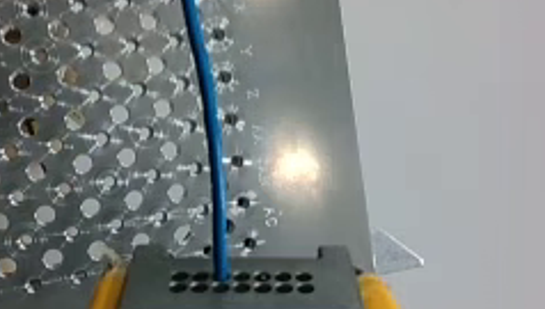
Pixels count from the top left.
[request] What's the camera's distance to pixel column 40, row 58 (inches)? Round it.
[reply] 12
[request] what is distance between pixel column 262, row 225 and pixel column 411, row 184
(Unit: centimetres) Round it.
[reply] 9
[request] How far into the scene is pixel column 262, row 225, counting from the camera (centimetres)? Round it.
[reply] 33
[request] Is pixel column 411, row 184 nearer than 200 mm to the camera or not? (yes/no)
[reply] No
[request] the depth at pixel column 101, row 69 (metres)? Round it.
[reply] 0.31
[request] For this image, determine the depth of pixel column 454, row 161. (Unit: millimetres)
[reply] 383
